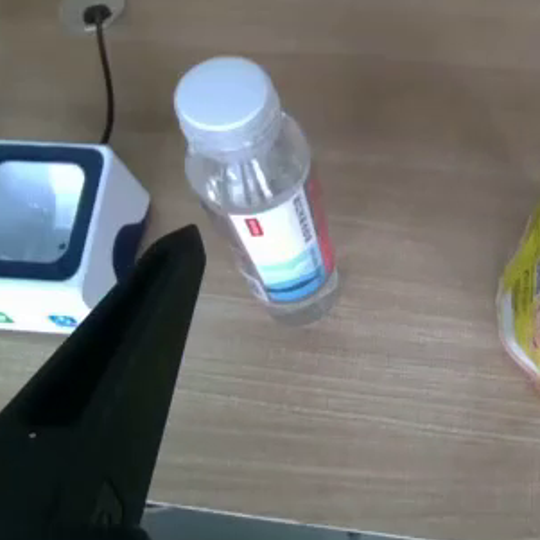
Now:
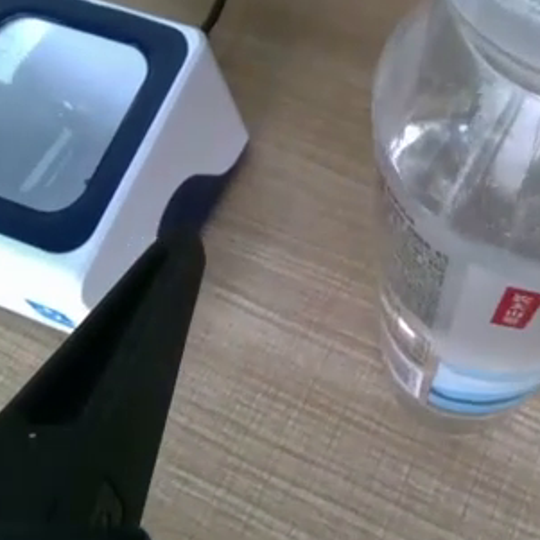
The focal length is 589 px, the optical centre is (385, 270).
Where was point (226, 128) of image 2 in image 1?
[136, 196]
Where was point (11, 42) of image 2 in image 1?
[0, 179]
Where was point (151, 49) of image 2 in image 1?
[83, 163]
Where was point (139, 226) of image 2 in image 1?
[102, 257]
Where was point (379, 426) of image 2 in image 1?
[264, 333]
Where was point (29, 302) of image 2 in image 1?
[50, 317]
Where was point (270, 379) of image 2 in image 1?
[197, 327]
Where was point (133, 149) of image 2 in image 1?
[88, 218]
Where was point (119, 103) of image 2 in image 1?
[72, 198]
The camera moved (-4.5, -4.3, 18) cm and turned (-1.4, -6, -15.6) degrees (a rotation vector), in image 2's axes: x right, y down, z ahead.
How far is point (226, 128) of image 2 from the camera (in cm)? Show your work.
Same point in image 1: (136, 196)
Lens distortion: small
Corrected for the turn = (136, 196) rotated by (1.4, 6, 15.6) degrees = (234, 130)
Disparity in x = 234 − 226 = 8 px, too small to triangulate
Depth ≈ 23.4 cm
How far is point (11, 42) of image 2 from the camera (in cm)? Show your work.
Same point in image 1: (0, 179)
Lens distortion: small
Corrected for the turn = (0, 179) rotated by (1.4, 6, 15.6) degrees = (118, 83)
Disparity in x = 118 − 11 = 107 px
Pixels from centre = 118 − 385 = -267 px
Depth = (focal length × move right − pixels from centre × move ahead) / disparity = (589 × (-4.5) − (-267) × 18) / 107 = (-2650.5 − (-4806)) / 107 = 2155.5 / 107 = 20.1 cm
